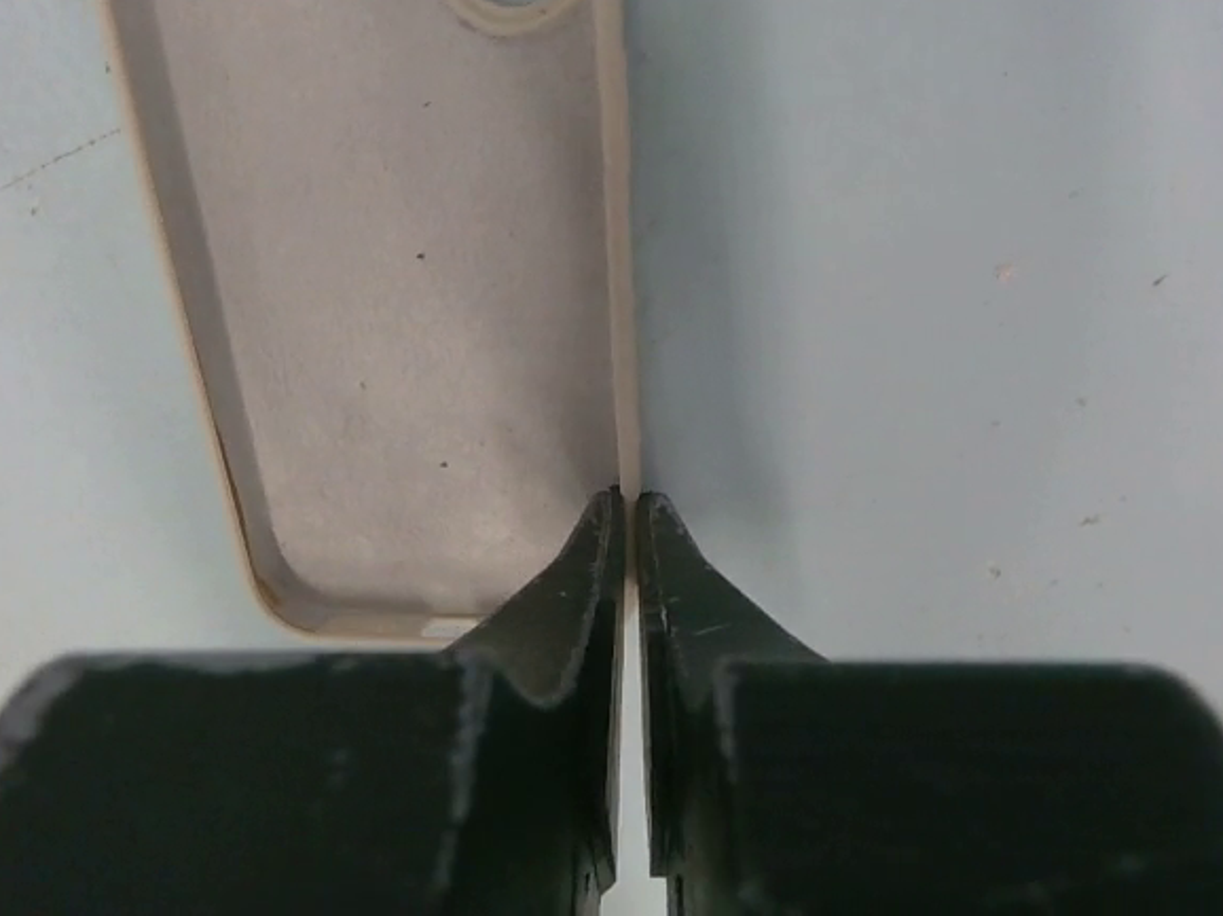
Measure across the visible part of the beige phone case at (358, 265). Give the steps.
True size: about 8.1 cm
Opposite edges: (174, 273), (629, 254)
Apparent size = sqrt((629 - 174)^2 + (273 - 254)^2) = 455 px
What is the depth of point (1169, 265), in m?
0.128
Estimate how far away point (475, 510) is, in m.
0.157
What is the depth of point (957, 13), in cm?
11.9
